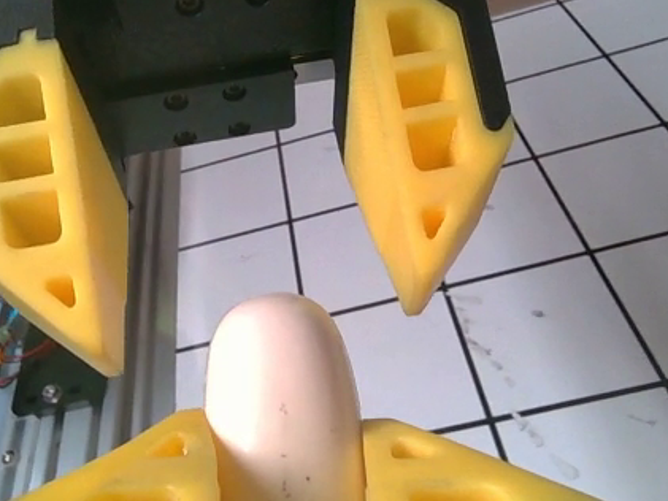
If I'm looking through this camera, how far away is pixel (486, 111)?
about 12.3 centimetres

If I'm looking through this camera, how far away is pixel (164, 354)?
about 45.7 centimetres

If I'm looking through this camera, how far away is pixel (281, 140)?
about 58.5 centimetres

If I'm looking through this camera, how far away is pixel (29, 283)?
about 10.7 centimetres

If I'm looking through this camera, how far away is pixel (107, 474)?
about 7.3 centimetres

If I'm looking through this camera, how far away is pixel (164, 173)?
about 58.4 centimetres

